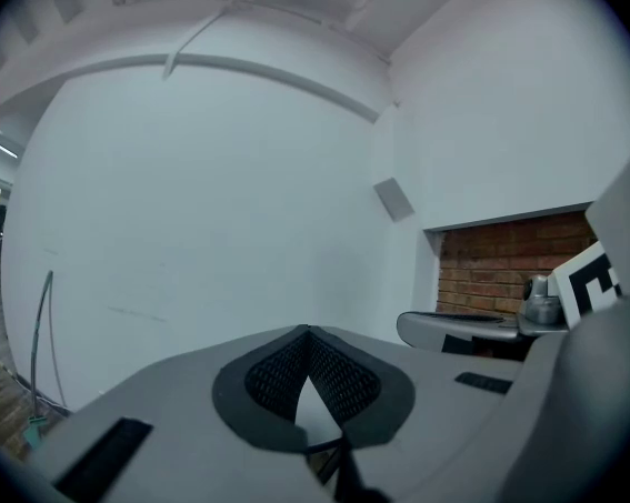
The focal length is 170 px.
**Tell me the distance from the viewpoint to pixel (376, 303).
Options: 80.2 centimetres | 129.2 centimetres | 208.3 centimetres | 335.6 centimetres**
80.2 centimetres

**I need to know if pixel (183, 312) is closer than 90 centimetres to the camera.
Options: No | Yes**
Yes

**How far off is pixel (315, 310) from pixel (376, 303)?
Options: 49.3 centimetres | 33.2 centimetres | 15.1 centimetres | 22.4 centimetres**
33.2 centimetres

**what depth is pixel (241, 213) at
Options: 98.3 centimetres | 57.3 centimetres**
57.3 centimetres

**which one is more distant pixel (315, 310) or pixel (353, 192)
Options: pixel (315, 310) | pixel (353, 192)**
pixel (353, 192)

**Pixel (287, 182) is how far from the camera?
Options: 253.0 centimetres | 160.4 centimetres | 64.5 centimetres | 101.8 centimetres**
64.5 centimetres

